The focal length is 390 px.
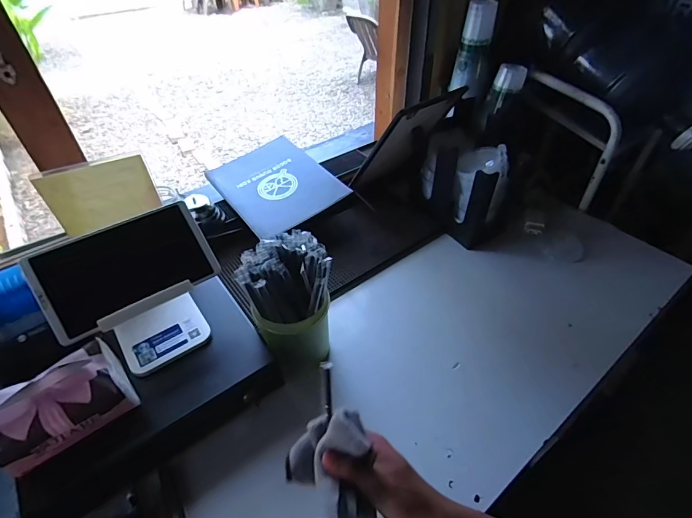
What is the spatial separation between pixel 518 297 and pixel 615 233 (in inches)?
12.14

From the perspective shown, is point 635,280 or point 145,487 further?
point 635,280

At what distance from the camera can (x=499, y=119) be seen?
0.816m

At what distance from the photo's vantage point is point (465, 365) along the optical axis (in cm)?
66.2

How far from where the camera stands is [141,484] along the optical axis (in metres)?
0.533

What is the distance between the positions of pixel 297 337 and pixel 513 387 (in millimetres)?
366

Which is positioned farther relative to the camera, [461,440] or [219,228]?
[219,228]

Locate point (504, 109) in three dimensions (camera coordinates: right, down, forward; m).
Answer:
(0.340, -0.321, 0.831)

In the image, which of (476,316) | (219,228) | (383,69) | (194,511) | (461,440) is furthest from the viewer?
(383,69)

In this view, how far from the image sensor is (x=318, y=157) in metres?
1.229

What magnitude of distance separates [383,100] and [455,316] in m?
0.604

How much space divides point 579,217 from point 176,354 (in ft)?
2.957

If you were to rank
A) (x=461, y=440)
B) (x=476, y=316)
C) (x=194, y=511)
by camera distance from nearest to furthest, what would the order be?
(x=194, y=511), (x=461, y=440), (x=476, y=316)

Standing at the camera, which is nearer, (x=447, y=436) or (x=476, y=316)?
(x=447, y=436)

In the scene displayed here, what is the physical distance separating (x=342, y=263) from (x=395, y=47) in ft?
1.716

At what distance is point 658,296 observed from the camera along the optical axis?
0.751m

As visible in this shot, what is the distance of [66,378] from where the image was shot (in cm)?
46.9

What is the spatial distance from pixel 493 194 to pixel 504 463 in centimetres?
49.2

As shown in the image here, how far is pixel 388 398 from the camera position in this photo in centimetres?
61.3

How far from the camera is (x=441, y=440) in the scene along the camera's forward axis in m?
0.575

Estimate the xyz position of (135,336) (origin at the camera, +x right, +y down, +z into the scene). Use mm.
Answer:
(-323, 119, 594)

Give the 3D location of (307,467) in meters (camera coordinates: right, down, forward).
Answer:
(-0.041, 0.225, 0.416)

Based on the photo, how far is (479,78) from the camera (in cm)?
85.6
